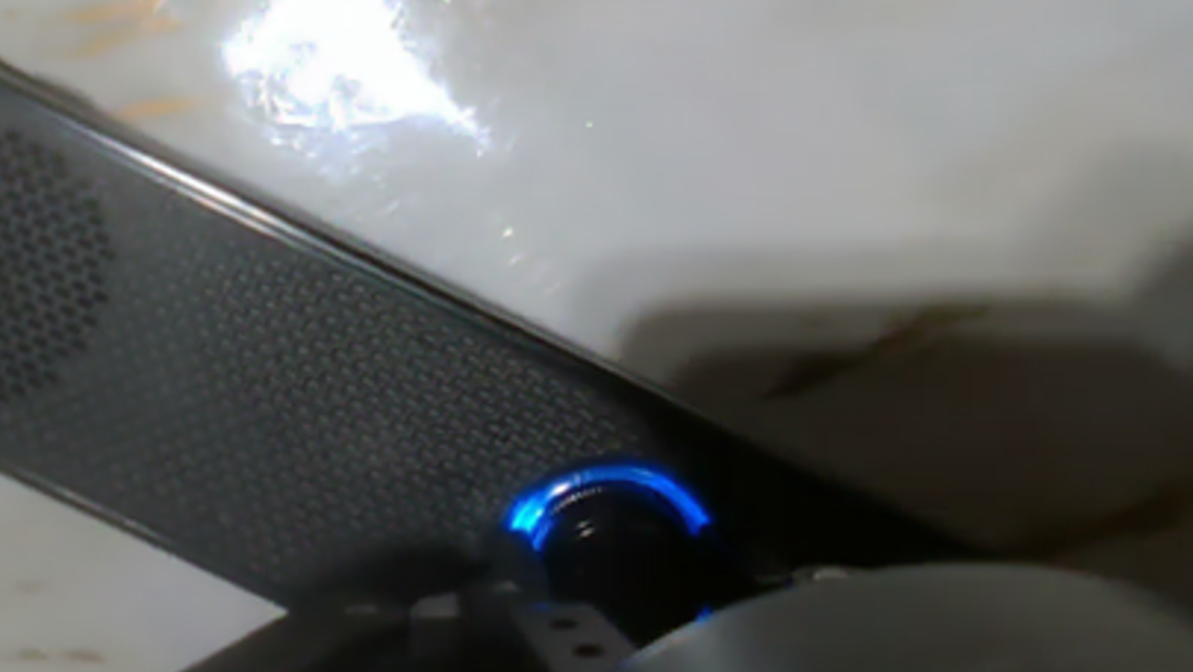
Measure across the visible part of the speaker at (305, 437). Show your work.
Physical span ≈ 6.2 cm
Endpoints: (238, 581), (389, 261)
Span in pixels = sqrt((389 - 238)^2 + (581 - 261)^2) = 354 px
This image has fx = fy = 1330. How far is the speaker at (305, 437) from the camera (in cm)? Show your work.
Distance = focal length * physical span / span in pixels = 1330 * 6.2 / 354 = 23.3 cm
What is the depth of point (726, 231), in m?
0.265
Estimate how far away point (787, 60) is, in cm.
26.1
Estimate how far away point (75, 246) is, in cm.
22.6
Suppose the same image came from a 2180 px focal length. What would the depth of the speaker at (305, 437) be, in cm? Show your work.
Distance = focal length * physical span / span in pixels = 2180 * 6.2 / 354 = 38.2 cm
